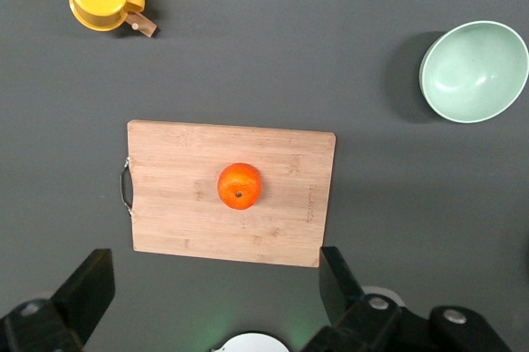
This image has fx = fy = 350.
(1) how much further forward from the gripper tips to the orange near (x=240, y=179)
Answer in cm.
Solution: approximately 35.6 centimetres
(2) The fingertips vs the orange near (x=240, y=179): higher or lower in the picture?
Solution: lower
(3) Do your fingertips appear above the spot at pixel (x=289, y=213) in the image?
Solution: no
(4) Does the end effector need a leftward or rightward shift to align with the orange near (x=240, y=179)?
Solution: right
